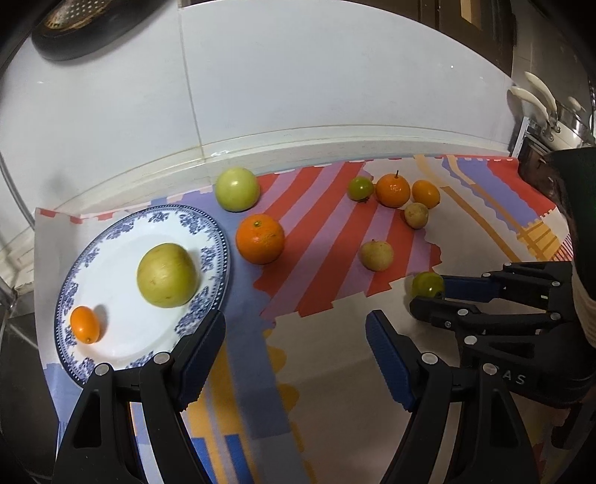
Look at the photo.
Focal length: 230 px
How far is the point at (399, 390) from where the picture was taken? Reply in plain English. -> From where the picture was taken, the point at (399, 390) is about 2.7 in away.
Does the point at (208, 70) sit beyond the 4.8 in mark from the camera? -> yep
Judging by depth only, is the point at (203, 335) nearer to the viewer than the point at (440, 105)? -> yep
How much distance separates the camera from the point at (377, 326)? Reply in plain English. -> Relative to the camera, the point at (377, 326) sits at a depth of 3.8 in.
Tell me the distance from the viewpoint to the point at (329, 287). Reply in plain English. -> Measured from the camera, the point at (329, 287) is 6.9 in away.
please estimate depth for the point at (208, 281)
Reply in plain English. -> The camera's distance to the point at (208, 281) comes out to 6.6 in.
